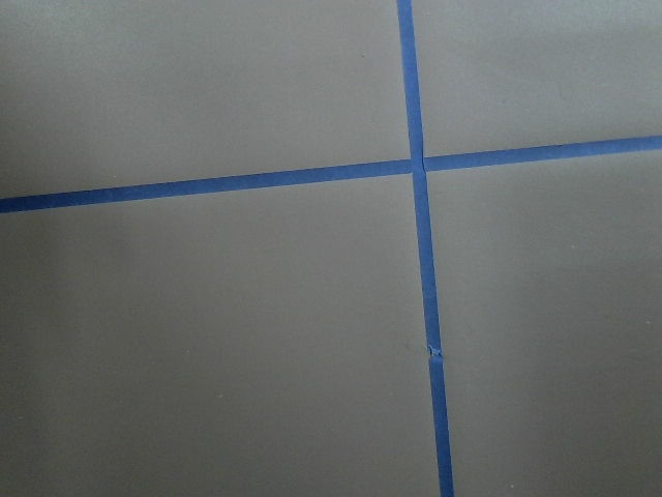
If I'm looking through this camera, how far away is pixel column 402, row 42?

33.4 centimeters

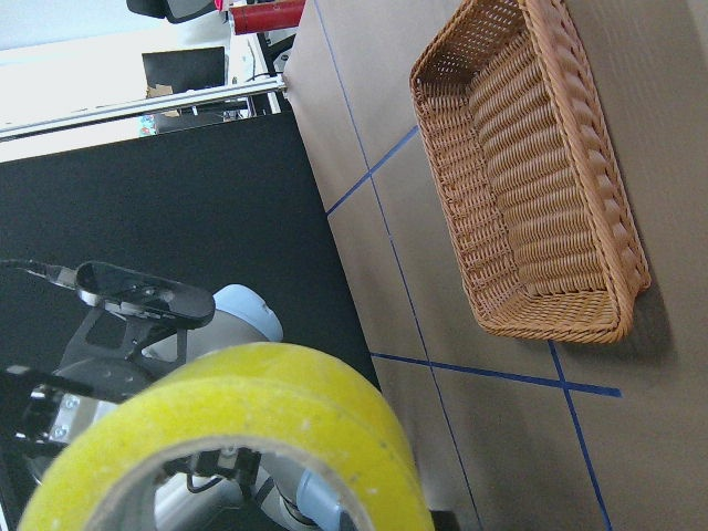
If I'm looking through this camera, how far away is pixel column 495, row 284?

64.3 centimeters

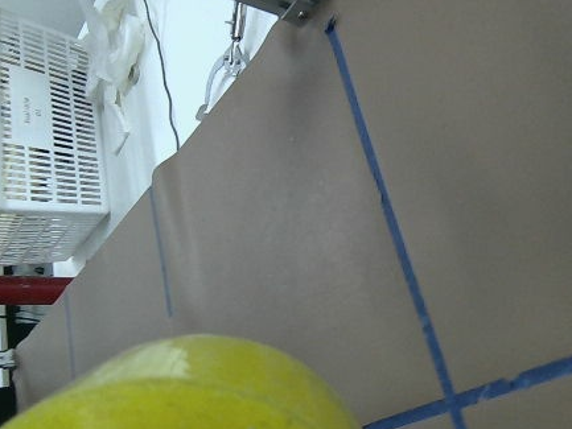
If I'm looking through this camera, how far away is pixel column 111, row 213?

127.5 centimeters

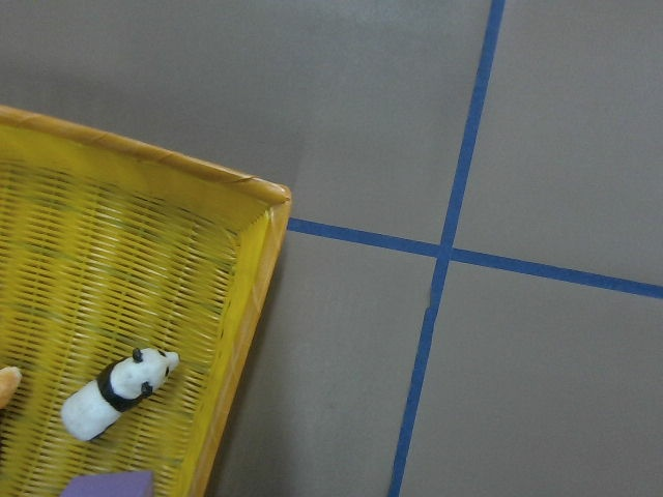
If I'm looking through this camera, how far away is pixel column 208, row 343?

36.7 centimeters

